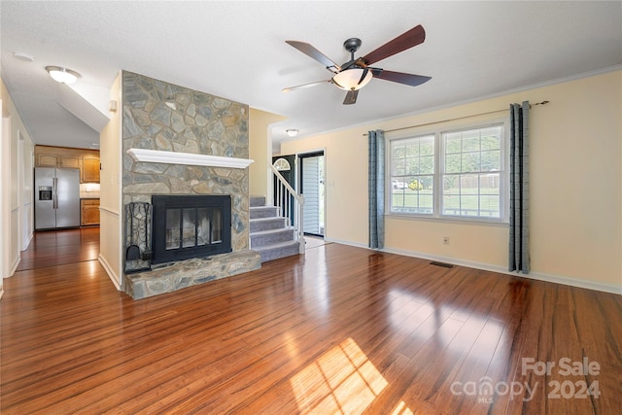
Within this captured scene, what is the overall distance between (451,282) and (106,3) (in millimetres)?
4540

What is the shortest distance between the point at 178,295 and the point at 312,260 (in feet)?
7.27

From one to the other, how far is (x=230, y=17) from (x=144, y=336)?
2.74 meters

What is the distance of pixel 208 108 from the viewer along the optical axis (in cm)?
391

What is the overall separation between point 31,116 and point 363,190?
21.1 feet

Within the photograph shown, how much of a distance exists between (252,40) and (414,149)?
3.51m

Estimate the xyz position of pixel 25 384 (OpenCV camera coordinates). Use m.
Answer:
(-1.76, 1.09, 1.66)

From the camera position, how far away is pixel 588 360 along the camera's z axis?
1924 millimetres

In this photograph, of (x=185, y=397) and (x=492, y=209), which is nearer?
(x=185, y=397)

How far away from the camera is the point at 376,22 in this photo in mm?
2279

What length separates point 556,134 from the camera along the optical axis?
3.54 m

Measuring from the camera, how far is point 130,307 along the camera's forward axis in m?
2.77

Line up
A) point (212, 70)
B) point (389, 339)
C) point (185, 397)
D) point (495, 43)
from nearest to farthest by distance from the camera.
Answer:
point (185, 397) < point (389, 339) < point (495, 43) < point (212, 70)

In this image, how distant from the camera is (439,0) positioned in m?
2.02

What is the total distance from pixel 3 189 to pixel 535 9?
5968mm

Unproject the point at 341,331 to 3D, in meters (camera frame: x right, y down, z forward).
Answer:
(0.26, 1.07, 2.31)

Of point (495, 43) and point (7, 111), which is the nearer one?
point (495, 43)

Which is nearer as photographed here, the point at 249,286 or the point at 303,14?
the point at 303,14

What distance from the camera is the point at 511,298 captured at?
303cm

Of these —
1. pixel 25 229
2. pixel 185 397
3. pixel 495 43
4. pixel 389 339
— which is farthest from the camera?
pixel 25 229

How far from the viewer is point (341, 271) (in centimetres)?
403

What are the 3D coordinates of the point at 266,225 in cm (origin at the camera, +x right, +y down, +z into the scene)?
(-84, 35, 514)

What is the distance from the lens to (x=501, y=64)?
305 centimetres
